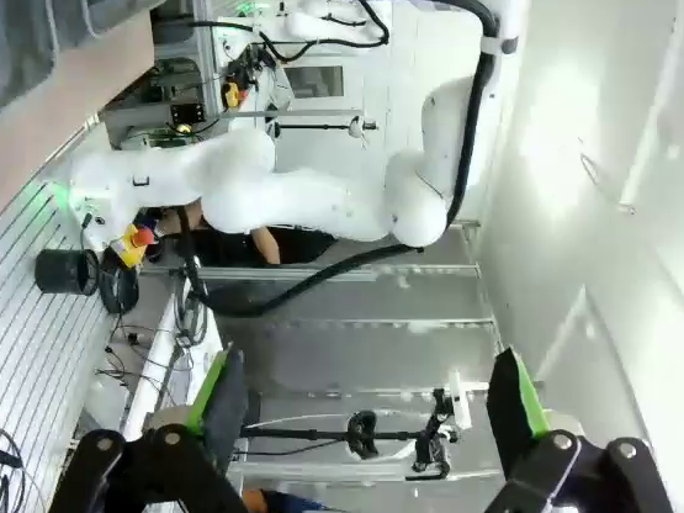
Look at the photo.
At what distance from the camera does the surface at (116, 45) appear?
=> 644 millimetres.
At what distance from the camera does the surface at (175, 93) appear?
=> 1901 millimetres.
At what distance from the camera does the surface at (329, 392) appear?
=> 3420 millimetres.
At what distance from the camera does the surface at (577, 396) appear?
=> 2646 millimetres.
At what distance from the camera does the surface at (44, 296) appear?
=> 688 millimetres.
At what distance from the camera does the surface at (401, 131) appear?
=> 3765 millimetres.
